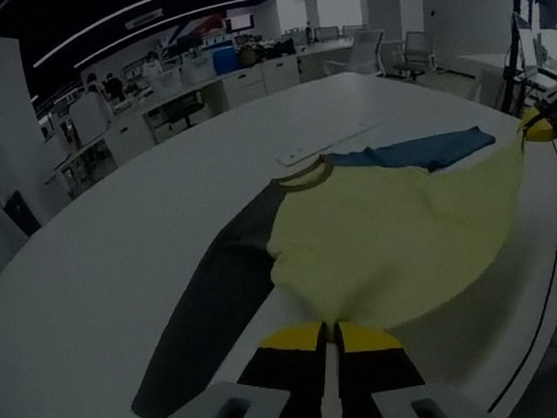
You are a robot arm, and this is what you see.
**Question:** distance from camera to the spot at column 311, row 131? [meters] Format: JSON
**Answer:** {"result_m": 0.679}

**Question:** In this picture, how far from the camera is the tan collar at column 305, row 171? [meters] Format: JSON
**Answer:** {"result_m": 0.520}

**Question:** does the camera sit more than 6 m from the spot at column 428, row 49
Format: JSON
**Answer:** {"result": false}

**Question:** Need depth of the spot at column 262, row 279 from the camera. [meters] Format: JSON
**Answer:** {"result_m": 0.341}

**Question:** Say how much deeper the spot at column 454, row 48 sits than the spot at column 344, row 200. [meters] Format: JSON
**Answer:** {"result_m": 2.810}

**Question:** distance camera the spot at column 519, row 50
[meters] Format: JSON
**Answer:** {"result_m": 0.506}

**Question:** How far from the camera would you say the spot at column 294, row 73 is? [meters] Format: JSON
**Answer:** {"result_m": 2.391}

